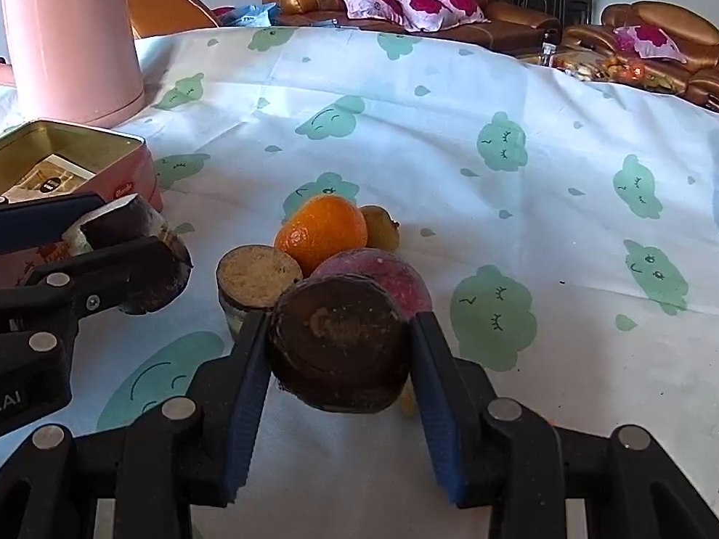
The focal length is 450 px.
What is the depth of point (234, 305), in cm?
16.8
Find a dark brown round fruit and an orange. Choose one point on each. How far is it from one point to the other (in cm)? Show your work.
Dark brown round fruit: at (338, 339), depth ~ 10.8 cm
Orange: at (330, 224), depth ~ 19.9 cm
Gap across the image ~ 2.6 cm
Depth gap = 19.9 - 10.8 = 9.1 cm
Total distance = sqrt(gap across the image**2 + depth gap**2) = sqrt(2.6**2 + 9.1**2) = 9.5 cm
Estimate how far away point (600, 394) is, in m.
0.158
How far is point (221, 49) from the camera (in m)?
0.445
